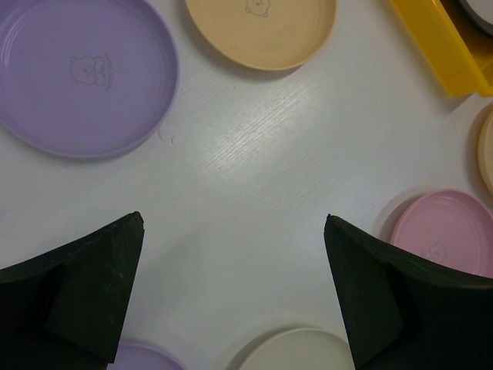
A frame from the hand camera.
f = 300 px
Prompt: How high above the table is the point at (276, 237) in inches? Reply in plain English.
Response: The point at (276, 237) is 0.0 inches above the table.

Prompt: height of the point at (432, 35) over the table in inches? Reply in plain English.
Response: The point at (432, 35) is 1.2 inches above the table.

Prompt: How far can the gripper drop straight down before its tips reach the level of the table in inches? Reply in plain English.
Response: The fingertips are 8.7 inches off the table.

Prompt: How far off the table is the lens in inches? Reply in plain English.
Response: The lens's height over the table is 14.5 inches.

